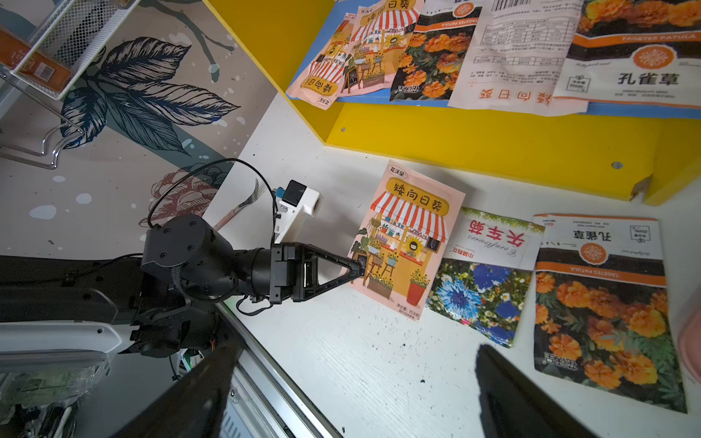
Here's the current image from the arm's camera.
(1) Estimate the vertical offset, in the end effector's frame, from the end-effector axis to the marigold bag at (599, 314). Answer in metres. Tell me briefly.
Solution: Shift 0.118 m down.
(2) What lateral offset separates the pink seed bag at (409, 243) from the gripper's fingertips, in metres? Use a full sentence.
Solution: Measured left/right from the fingertips, the pink seed bag at (409, 243) sits 0.076 m right.
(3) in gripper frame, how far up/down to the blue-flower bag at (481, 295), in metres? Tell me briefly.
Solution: Move 0.139 m down.
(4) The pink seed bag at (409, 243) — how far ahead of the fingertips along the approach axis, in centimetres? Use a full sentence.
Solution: The axial distance from the jaws to the pink seed bag at (409, 243) is 22.0 cm.
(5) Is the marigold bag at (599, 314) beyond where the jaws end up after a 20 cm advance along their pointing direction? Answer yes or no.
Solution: No
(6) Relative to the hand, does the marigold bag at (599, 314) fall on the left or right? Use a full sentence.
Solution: To bring the tool in line with the marigold bag at (599, 314), nudge it right.
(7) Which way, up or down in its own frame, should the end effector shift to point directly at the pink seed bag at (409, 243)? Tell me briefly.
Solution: It's down.
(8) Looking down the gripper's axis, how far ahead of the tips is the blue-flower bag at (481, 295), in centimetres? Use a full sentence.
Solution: In the pointing direction, the distance still to close between the jaws and the blue-flower bag at (481, 295) is 18.0 cm.
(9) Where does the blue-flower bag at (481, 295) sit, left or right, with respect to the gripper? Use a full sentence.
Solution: With respect to the fingers, the blue-flower bag at (481, 295) is located on the right.
